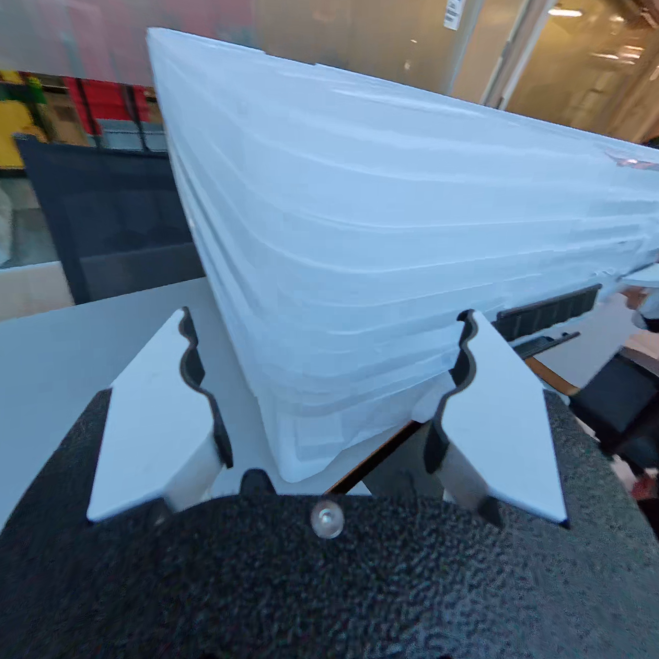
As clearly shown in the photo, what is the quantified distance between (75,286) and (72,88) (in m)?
1.881

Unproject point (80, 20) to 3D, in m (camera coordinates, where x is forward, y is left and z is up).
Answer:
(1.216, 1.093, 1.359)

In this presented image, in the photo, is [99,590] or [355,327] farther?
[355,327]

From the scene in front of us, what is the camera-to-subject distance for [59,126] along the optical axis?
2359 mm

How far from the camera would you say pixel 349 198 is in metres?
0.083

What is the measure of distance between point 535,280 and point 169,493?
193 mm

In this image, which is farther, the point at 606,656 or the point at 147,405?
the point at 147,405

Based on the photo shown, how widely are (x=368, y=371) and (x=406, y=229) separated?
0.077 meters

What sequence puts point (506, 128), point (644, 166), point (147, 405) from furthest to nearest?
1. point (644, 166)
2. point (506, 128)
3. point (147, 405)

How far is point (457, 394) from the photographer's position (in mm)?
80

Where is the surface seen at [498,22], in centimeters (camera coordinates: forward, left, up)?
(281.8, -172.0, 313.3)

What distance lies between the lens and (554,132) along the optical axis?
276 mm

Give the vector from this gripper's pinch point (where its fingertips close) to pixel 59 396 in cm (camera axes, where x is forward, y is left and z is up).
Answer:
(27.6, 41.8, -11.8)

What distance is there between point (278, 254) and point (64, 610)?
90 millimetres

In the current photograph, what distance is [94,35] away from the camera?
1.263m

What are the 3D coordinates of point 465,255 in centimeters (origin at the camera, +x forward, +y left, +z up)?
(11.6, -5.7, 3.1)

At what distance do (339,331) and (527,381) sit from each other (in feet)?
0.218

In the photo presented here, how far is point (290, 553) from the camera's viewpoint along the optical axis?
0.046m

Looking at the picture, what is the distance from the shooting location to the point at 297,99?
8.0cm

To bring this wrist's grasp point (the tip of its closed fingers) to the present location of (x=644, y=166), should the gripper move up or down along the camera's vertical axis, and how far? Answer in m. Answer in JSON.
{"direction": "up", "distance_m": 0.068}

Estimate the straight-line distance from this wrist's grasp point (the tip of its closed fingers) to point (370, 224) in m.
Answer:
0.068

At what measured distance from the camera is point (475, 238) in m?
0.112

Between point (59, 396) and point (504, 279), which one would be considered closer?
point (504, 279)

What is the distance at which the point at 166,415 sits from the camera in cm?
7.3

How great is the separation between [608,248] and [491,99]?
421.4 cm

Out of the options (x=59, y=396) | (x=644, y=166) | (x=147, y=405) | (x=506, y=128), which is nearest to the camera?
(x=147, y=405)

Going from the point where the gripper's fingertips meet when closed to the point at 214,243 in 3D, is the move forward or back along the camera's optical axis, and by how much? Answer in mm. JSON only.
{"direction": "forward", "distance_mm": 34}
